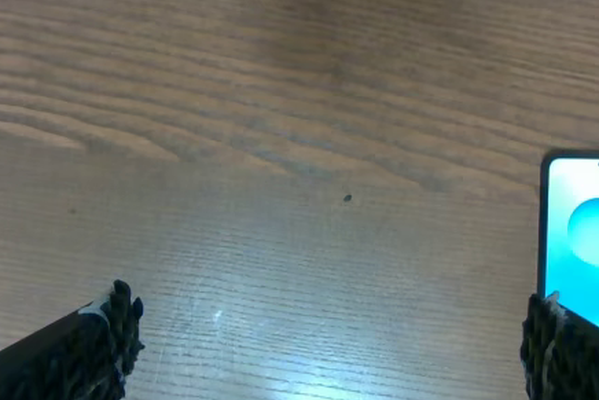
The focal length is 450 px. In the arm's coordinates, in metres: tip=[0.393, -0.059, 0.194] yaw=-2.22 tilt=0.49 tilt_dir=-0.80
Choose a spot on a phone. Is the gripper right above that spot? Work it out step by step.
Phone: at (598, 182)
Going straight down, the gripper lands at: (308, 226)
Error right in the image ≈ 0.193 m
Error up in the image ≈ 0.031 m
Image right, in the arm's axes = (cos(yaw), sin(yaw)) = (cos(-2.22), sin(-2.22)) = (-0.605, -0.797)
Image up, in the arm's axes = (-sin(yaw), cos(yaw)) = (0.797, -0.605)
Move = error right * image right + error up * image up = 0.193 * (-0.605, -0.797) + 0.031 * (0.797, -0.605) = (-0.092, -0.173) m
Target = tip + move = (0.393, -0.059) + (-0.092, -0.173) = (0.301, -0.232) m
Distance to move = sqrt((-0.092)^2 + (-0.173)^2) = 0.196 m
Lined up (within 0.02 m)? 0.196 >= 0.02, so no
